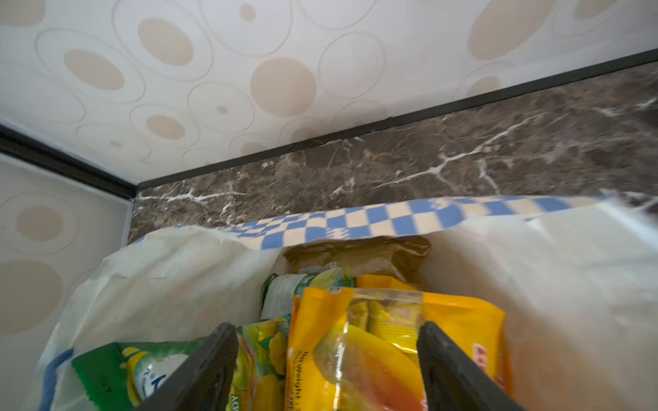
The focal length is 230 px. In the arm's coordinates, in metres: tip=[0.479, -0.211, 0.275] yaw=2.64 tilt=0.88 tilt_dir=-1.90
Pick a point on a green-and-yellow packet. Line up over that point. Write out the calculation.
Green-and-yellow packet: at (114, 374)
Where the gripper would land: (344, 327)
Gap right in the picture ≈ -0.123 m
Gap up in the picture ≈ -0.019 m
Picture right, in the arm's axes = (cos(yaw), sin(yaw)) = (cos(2.64), sin(2.64)) = (-0.877, 0.481)
Picture up, in the arm's axes = (-sin(yaw), cos(yaw)) = (-0.481, -0.877)
Move = gap right · picture right + gap up · picture up = -0.123 · (-0.877, 0.481) + (-0.019) · (-0.481, -0.877) = (0.117, -0.042) m
Target = tip + move = (0.479, -0.211) + (0.117, -0.042) = (0.596, -0.253) m
Distance to move = √(0.117² + (-0.042)²) = 0.124 m
Lined up already (within 0.02 m)? 0.124 ≥ 0.02, so no
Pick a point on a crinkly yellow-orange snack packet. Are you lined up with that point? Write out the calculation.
Crinkly yellow-orange snack packet: at (359, 359)
Where the gripper would land: (344, 327)
Gap right in the picture ≈ 0.009 m
Gap up in the picture ≈ -0.017 m
Picture right, in the arm's axes = (cos(yaw), sin(yaw)) = (cos(2.64), sin(2.64)) = (-0.877, 0.481)
Picture up, in the arm's axes = (-sin(yaw), cos(yaw)) = (-0.481, -0.877)
Move = gap right · picture right + gap up · picture up = 0.009 · (-0.877, 0.481) + (-0.017) · (-0.481, -0.877) = (0.000, 0.019) m
Target = tip + move = (0.479, -0.211) + (0.000, 0.019) = (0.479, -0.192) m
Distance to move = √(0.000² + 0.019²) = 0.019 m
Lined up (within 0.02 m)? 0.019 < 0.02, so yes
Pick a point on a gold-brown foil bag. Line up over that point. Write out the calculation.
Gold-brown foil bag: at (355, 254)
Where the gripper would land: (344, 327)
Gap right in the picture ≈ 0.001 m
Gap up in the picture ≈ 0.073 m
Picture right, in the arm's axes = (cos(yaw), sin(yaw)) = (cos(2.64), sin(2.64)) = (-0.877, 0.481)
Picture up, in the arm's axes = (-sin(yaw), cos(yaw)) = (-0.481, -0.877)
Move = gap right · picture right + gap up · picture up = 0.001 · (-0.877, 0.481) + 0.073 · (-0.481, -0.877) = (-0.036, -0.064) m
Target = tip + move = (0.479, -0.211) + (-0.036, -0.064) = (0.443, -0.275) m
Distance to move = √((-0.036)² + (-0.064)²) = 0.073 m
Lined up already (within 0.02 m)? 0.073 ≥ 0.02, so no
